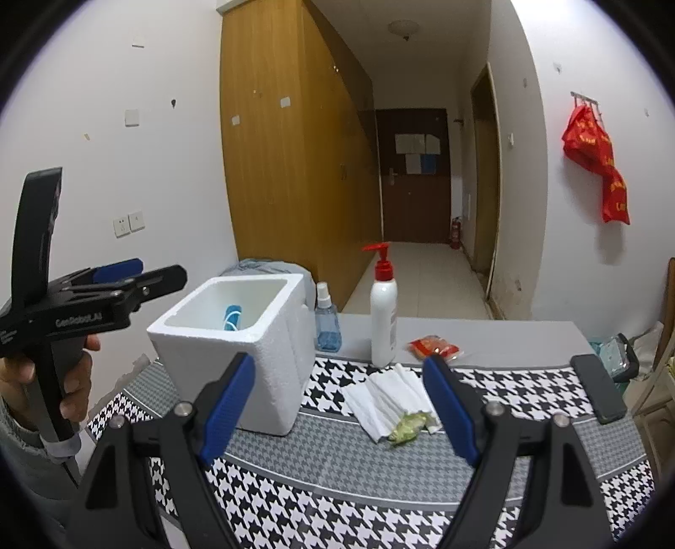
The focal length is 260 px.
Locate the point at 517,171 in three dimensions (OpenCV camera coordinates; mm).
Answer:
(1129, -730, 1223)

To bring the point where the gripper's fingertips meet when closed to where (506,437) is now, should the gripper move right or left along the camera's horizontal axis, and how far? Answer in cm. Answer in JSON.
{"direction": "right", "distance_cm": 5.0}

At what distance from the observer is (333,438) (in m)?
0.291

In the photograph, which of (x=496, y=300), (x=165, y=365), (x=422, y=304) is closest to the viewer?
(x=165, y=365)

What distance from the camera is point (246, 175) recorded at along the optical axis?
4.650ft

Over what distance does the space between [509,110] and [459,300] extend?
1595 mm

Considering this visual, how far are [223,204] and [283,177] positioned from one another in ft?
1.492

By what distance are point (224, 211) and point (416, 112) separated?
306.1 cm

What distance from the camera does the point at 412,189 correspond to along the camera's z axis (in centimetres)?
344.1

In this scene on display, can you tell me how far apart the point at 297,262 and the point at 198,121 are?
1.101 meters

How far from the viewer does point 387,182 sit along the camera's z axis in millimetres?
3511

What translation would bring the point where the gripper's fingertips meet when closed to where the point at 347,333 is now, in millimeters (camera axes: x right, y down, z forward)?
(18, 55, 381)

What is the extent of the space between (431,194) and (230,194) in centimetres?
286.6

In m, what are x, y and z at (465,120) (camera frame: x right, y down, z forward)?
(1.537, -2.011, 2.362)

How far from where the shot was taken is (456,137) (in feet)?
9.514

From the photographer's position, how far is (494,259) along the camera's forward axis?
1832mm

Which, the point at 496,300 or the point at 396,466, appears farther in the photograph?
the point at 496,300

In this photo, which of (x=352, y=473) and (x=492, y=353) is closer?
(x=352, y=473)

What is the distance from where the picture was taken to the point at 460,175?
3123mm

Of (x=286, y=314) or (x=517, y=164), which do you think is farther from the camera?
(x=517, y=164)

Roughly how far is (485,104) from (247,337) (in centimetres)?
287.0

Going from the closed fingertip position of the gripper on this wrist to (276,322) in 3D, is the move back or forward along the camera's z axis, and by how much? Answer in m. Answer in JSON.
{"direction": "forward", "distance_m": 0.144}

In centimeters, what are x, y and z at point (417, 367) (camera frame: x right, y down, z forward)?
(13.2, 13.3, 40.2)

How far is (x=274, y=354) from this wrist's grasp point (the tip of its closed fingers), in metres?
0.153

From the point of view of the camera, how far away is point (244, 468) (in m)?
0.246

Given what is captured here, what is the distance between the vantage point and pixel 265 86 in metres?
1.134

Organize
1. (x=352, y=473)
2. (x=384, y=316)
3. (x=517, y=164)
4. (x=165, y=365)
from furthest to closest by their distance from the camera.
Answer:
(x=517, y=164) > (x=384, y=316) > (x=165, y=365) > (x=352, y=473)
